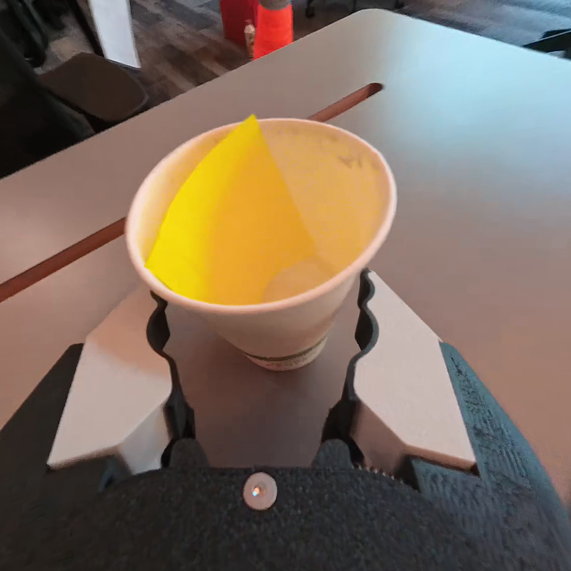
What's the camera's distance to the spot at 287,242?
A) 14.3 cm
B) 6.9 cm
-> A)
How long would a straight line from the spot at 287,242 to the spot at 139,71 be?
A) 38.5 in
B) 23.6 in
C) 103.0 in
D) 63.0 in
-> C)
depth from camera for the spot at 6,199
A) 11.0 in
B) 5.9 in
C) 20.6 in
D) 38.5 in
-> A)
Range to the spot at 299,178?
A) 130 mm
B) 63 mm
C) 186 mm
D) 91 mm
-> A)
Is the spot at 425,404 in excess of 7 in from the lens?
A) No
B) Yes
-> A)
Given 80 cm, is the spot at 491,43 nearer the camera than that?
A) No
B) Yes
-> B)
